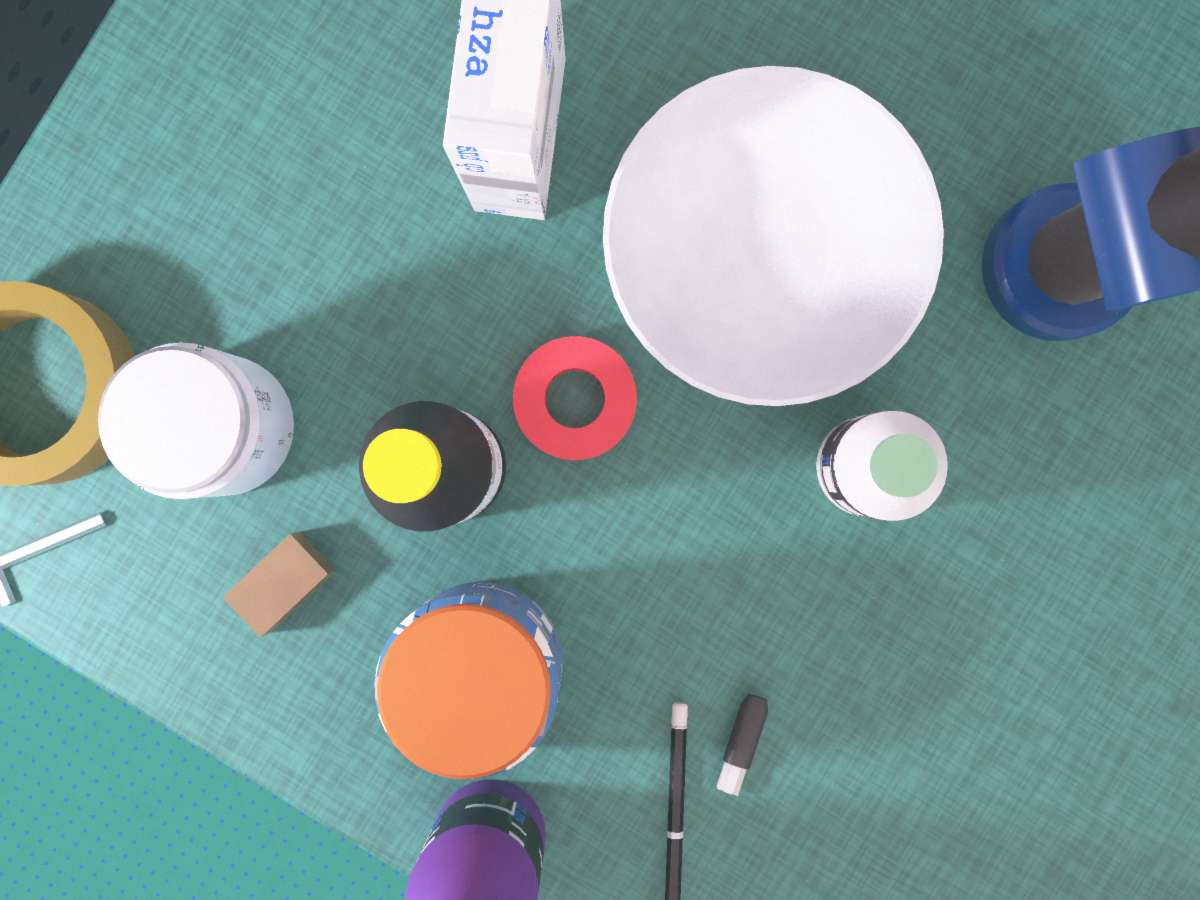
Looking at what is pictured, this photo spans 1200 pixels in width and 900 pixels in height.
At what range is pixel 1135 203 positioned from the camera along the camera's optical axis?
71.3cm

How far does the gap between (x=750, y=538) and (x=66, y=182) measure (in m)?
0.417

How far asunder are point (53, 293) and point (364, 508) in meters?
0.195

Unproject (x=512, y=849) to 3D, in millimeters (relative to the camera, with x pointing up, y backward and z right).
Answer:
(-183, -770, -40)

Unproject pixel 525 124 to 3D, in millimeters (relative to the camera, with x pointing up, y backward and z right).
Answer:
(140, -724, -32)

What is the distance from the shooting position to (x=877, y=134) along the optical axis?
87.0cm

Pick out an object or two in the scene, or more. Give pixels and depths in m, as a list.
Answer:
- jar [470, 681]: 0.785 m

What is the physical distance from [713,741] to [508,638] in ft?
0.572

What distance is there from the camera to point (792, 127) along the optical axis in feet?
2.921

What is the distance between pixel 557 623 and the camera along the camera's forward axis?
2.977 ft

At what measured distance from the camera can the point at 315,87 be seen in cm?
91.0

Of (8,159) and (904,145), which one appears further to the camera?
(8,159)

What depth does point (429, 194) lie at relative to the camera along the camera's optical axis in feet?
2.985

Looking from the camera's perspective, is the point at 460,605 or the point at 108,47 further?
the point at 108,47

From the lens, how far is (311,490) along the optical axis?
90.8 centimetres

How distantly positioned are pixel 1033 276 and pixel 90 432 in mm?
493

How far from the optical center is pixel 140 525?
908 mm

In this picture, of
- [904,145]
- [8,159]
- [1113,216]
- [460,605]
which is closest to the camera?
[1113,216]
